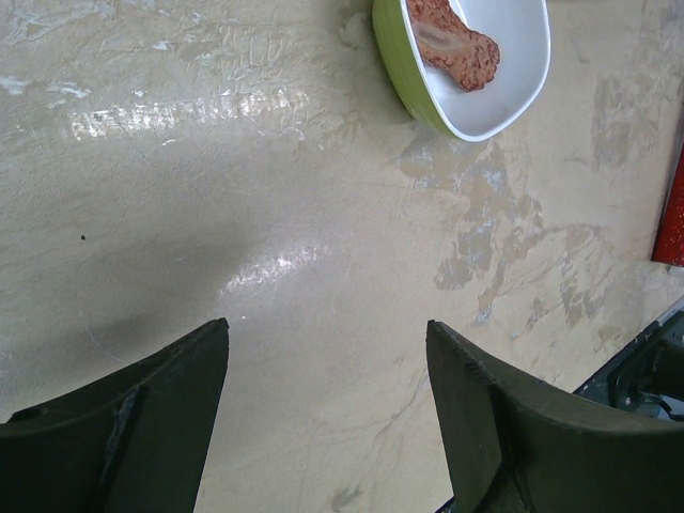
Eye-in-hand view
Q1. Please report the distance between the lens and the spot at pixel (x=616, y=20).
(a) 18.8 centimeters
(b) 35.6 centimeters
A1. b

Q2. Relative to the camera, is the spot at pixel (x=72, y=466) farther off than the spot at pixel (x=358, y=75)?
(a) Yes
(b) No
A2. b

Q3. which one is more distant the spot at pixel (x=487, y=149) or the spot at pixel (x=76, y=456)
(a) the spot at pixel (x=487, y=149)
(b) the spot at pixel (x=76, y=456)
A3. a

